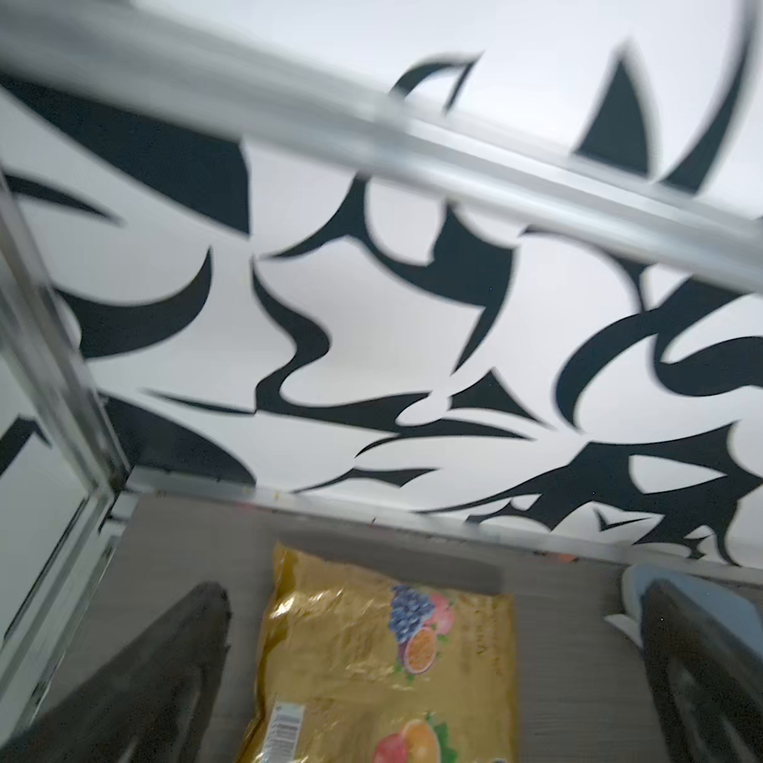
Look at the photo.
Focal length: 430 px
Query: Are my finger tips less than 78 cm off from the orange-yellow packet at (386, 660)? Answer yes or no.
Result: Yes
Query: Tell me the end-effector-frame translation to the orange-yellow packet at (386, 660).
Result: Left 3.4 cm, down 29.2 cm, forward 16.1 cm
